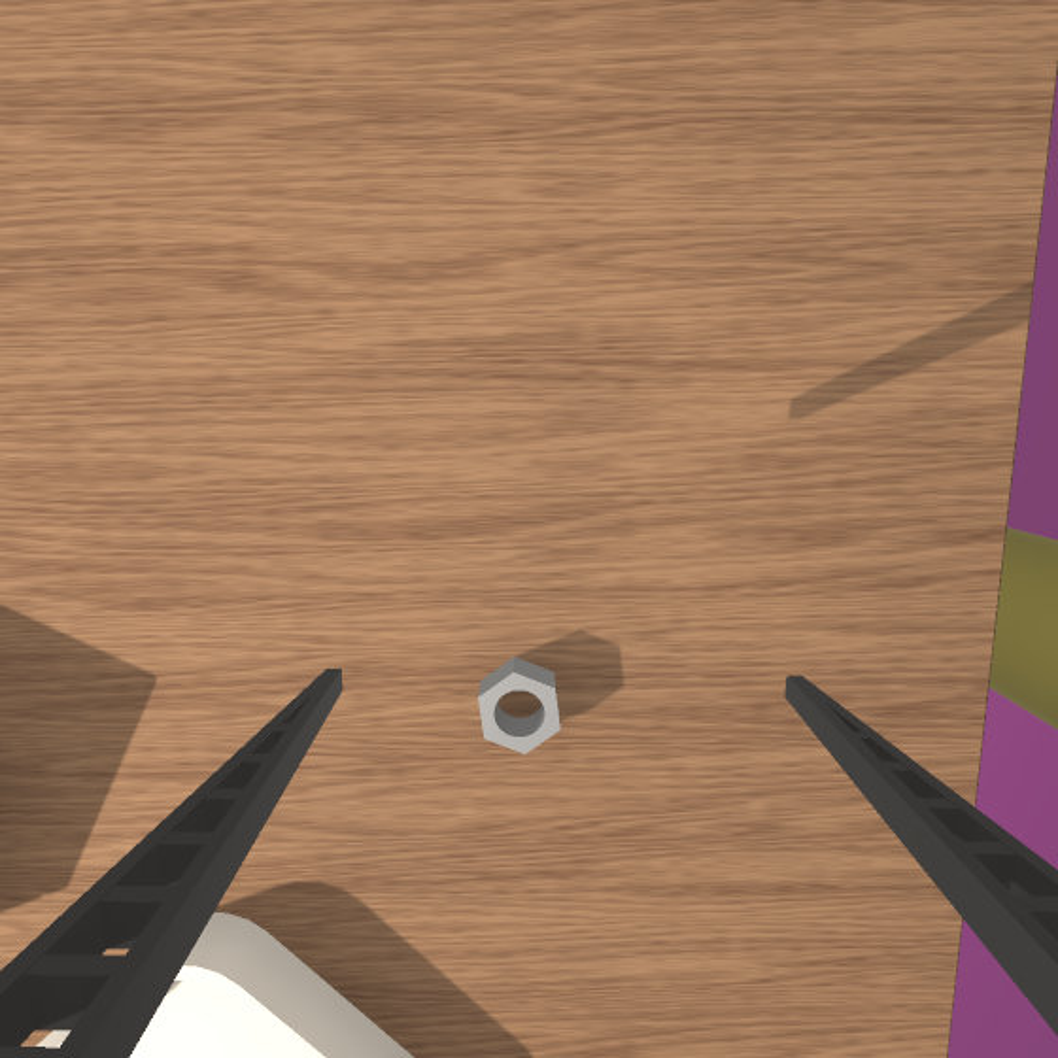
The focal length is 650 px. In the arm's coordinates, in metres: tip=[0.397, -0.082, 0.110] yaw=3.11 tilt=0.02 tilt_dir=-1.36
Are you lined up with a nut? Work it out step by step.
Nut: at (512, 726)
Where the gripper would land: (553, 590)
Gap right in the image: about -0.013 m
Gap up in the image: about -0.046 m
Image right, in the arm's axes = (cos(yaw), sin(yaw)) = (cos(3.11), sin(3.11)) = (-1.000, 0.032)
Image up, in the arm's axes = (-sin(yaw), cos(yaw)) = (-0.032, -1.000)
Move = gap right * image right + gap up * image up = -0.013 * (-1.000, 0.032) + (-0.046) * (-0.032, -1.000) = (0.014, 0.046) m
Goal = tip + move = (0.397, -0.082) + (0.014, 0.046) = (0.411, -0.036) m
Length of the move = sqrt(0.014^2 + 0.046^2) = 0.048 m
Lined up (within 0.02 m)? 0.048 >= 0.02, so no
